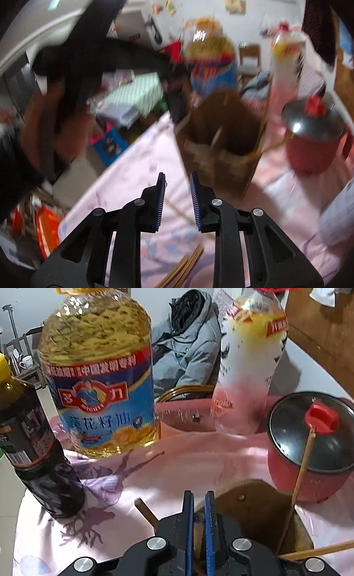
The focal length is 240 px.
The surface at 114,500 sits 363 mm from the camera.
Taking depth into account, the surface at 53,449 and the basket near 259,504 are 254 mm apart.
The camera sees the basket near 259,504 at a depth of 194 mm.
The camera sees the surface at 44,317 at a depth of 1892 mm.
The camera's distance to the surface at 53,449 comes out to 278 mm.
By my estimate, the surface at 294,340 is 913 mm from the camera.
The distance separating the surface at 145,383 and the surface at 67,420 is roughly 133 mm.
